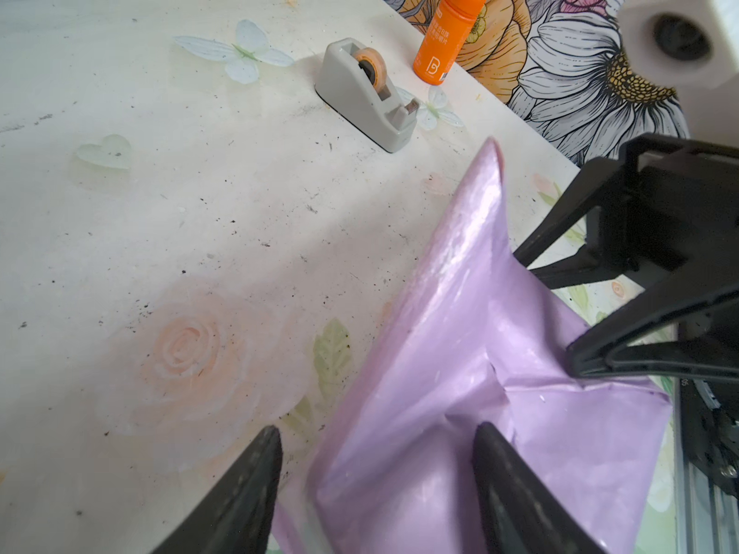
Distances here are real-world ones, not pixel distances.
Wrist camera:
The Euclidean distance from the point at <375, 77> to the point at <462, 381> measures 326 mm.
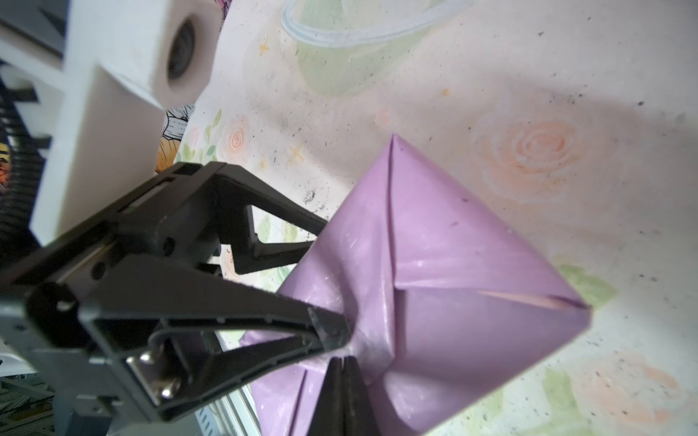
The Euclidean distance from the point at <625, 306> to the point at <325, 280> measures 184 mm.
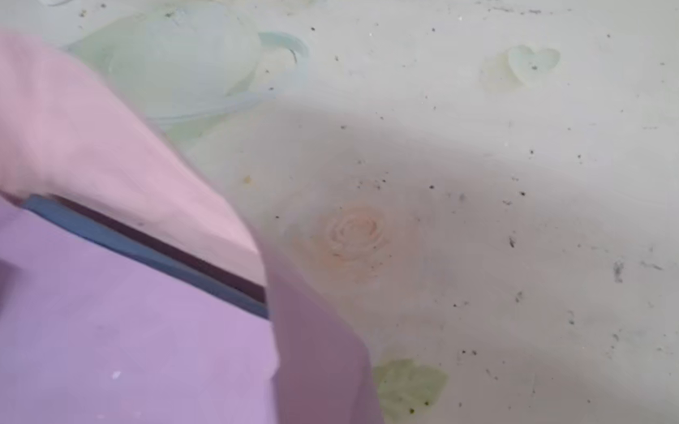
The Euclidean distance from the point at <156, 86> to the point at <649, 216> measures 358 mm.
